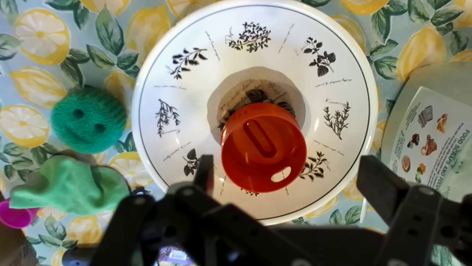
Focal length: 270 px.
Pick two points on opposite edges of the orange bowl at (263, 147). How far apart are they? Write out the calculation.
True span ≈ 13.0 cm
Edges: (260, 102), (266, 193)
Span in pixels = √((266 - 260)² + (193 - 102)²) = 91 px
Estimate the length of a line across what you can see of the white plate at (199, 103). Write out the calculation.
True span ≈ 31.8 cm
Edges: (141, 67), (370, 142)
Span in pixels = √((370 - 141)² + (142 - 67)²) = 241 px
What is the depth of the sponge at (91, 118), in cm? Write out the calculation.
True span ≈ 10.4 cm
Edges: (62, 142), (116, 98)
Span in pixels = √((116 - 62)² + (142 - 98)²) = 70 px
Depth = focal length · true span / span in pixels = 270 · 10.4 / 70 = 40.1 cm
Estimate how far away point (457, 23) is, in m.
0.378
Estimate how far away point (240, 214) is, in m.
0.093
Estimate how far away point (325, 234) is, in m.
0.093
